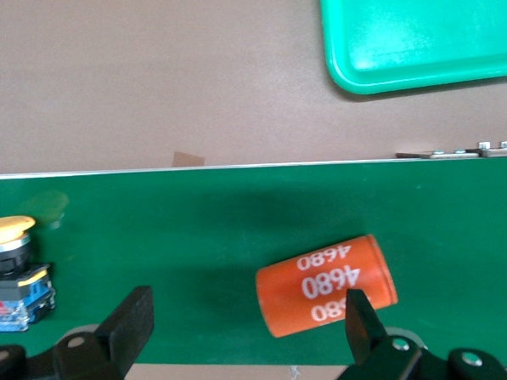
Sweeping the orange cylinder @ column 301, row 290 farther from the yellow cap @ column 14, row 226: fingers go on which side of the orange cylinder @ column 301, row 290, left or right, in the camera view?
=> Left
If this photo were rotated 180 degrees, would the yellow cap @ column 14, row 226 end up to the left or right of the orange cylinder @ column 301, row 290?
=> Right
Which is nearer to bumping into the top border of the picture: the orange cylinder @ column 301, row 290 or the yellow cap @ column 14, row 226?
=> The yellow cap
